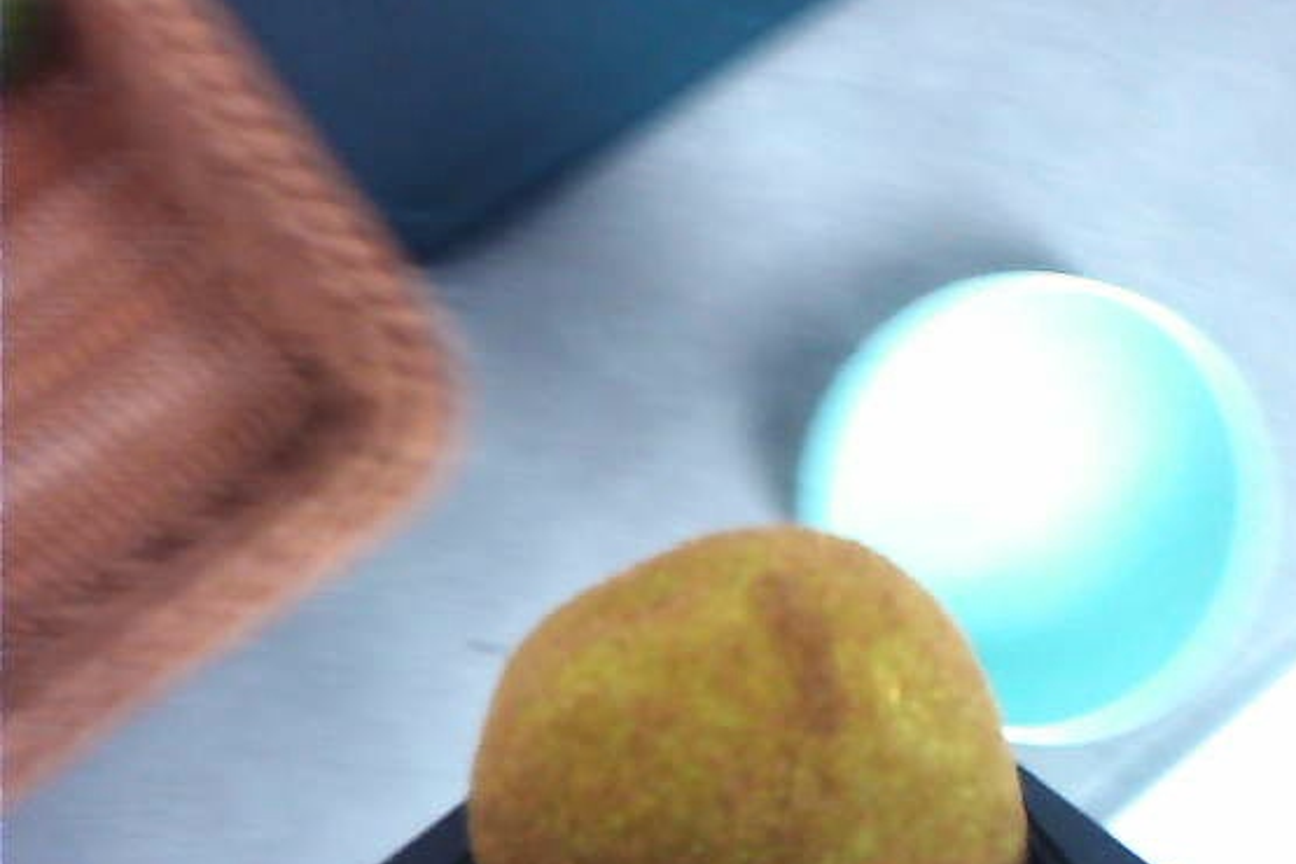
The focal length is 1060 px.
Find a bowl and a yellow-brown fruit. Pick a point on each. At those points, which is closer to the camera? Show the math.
Bowl: pixel (1051, 491), depth ≈ 32.6 cm
Yellow-brown fruit: pixel (750, 820), depth ≈ 8.5 cm
Comparison: 8.5 < 32.6
Closer to the camera: yellow-brown fruit
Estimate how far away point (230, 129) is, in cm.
23.8
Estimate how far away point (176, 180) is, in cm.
27.2
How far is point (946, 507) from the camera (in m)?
0.32
